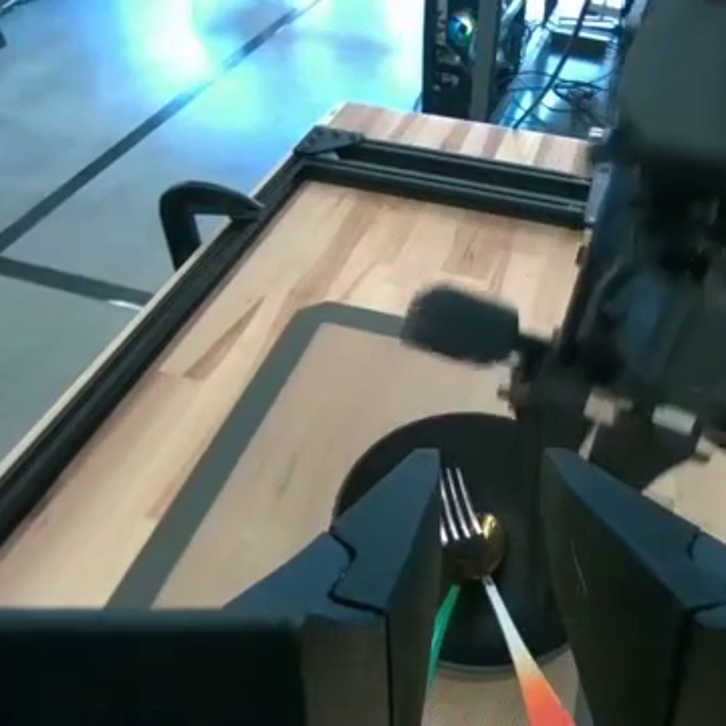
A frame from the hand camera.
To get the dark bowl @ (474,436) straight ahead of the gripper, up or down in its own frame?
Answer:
down
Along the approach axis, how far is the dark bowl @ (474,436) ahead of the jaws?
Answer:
26.1 cm
